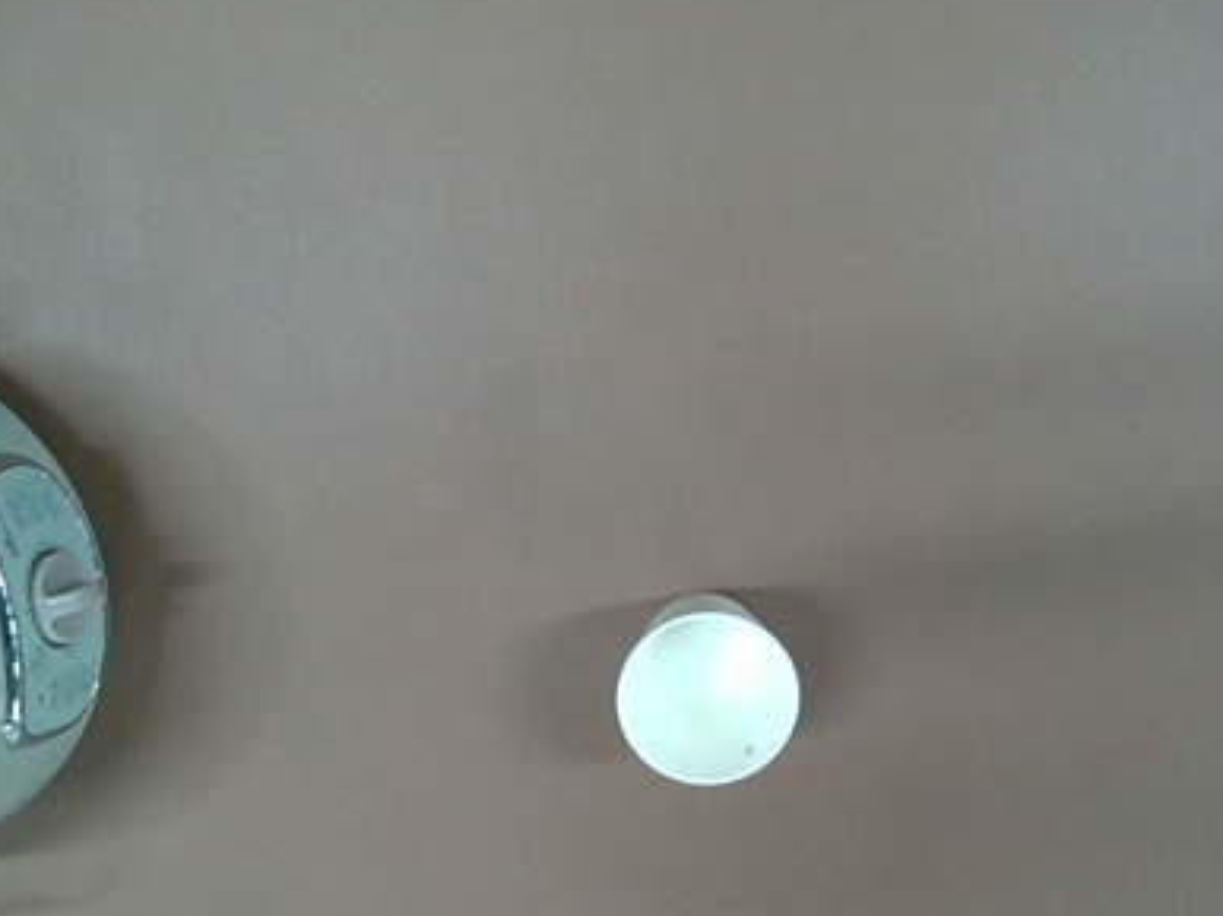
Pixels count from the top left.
the cup est. width: 0.077 m
viewer distance to the cup: 0.523 m
